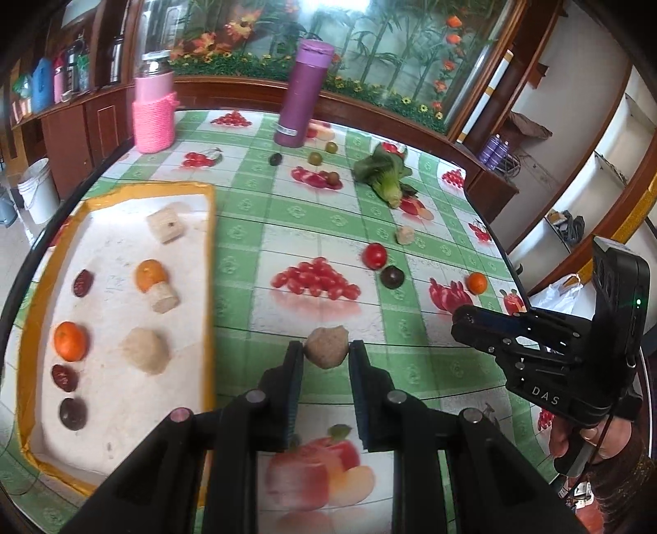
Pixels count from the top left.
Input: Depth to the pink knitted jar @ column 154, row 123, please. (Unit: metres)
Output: 0.277
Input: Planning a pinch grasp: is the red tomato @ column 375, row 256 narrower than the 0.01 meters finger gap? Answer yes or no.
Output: no
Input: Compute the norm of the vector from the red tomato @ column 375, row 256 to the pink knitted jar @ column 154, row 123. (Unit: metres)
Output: 0.405
